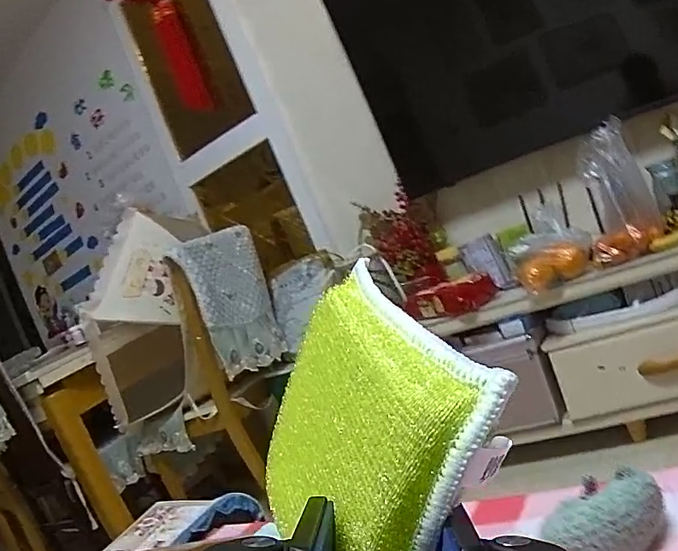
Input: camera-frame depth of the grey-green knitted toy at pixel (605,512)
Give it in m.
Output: Around 0.36 metres.
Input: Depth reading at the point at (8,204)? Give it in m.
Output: Around 2.95 metres.
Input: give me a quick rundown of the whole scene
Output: Tilted view of a home living room, with a gripper holding a bright yellow-green sponge pad with white edging up close. Behind it are a wooden chair with a lacy cover by a table on the left, and a low cabinet under a dark TV on the right with bags of orange fruit and red berry decorations on it. A red-and-white checked cloth with a fuzzy grey-green item is at the bottom right.
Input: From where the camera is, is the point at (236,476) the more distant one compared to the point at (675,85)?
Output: Yes.
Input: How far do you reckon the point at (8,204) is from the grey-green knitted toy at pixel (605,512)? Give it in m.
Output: Around 3.23 metres.
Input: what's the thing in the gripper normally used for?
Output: scrubbing dishes or surfaces
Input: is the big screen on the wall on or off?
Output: off
